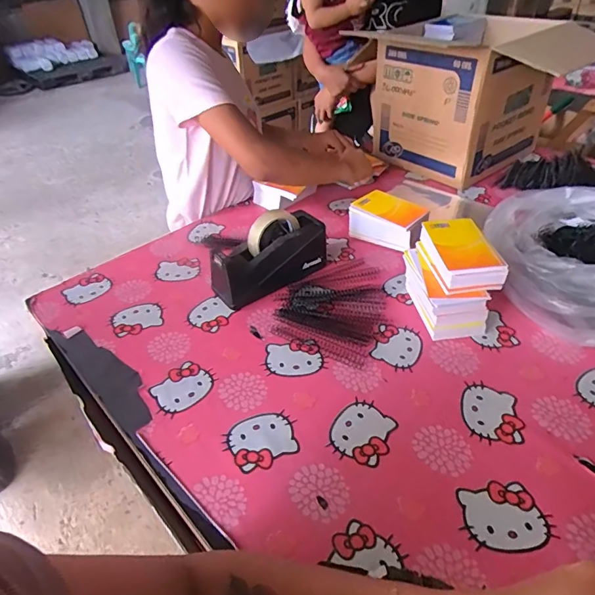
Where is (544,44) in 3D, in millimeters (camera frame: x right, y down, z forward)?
(581, -597, 1032)

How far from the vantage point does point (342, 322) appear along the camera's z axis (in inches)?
27.55

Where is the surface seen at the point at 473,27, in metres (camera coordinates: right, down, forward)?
(0.459, -0.703, 1.140)

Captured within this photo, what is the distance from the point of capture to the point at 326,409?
22.68 inches

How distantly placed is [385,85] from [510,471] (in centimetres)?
94.0

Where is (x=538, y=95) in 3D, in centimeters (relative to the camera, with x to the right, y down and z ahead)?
(58.1, -48.7, 105.5)

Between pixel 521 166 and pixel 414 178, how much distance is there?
267 mm

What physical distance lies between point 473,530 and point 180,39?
880 millimetres

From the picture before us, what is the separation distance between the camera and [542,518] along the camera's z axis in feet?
1.506

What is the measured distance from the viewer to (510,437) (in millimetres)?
535

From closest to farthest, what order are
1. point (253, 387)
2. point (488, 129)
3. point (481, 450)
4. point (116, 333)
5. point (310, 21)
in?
point (481, 450) → point (253, 387) → point (116, 333) → point (488, 129) → point (310, 21)

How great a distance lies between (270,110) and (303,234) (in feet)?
5.583

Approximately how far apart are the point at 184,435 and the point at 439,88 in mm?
884

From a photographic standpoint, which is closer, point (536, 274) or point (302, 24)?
point (536, 274)

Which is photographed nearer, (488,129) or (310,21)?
(488,129)

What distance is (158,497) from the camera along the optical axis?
0.519 metres

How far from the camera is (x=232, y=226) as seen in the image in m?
0.968

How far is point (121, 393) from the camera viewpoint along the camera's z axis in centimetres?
62.3

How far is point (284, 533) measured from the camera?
45.8 cm

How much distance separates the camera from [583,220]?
2.639 ft

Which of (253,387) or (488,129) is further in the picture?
(488,129)

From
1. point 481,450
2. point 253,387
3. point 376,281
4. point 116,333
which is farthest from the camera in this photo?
point 376,281

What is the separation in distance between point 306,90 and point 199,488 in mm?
2267
